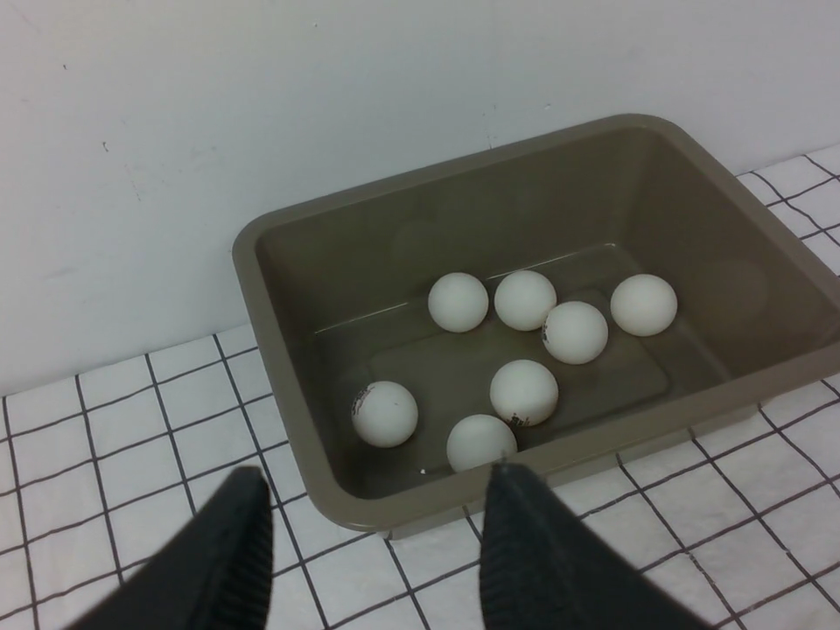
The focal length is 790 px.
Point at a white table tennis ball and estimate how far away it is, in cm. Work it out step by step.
Position in the image: (576, 329)
Endpoints: (542, 332), (607, 332)
Size in pixels = 607 - 542 = 65 px
Physical size: about 3.9 cm
Depth = focal length * physical size / size in pixels = 790 * 3.9 / 65 = 47.4 cm
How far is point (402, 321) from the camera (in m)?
0.546
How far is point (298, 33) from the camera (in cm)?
41.9
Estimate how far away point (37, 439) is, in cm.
51.0
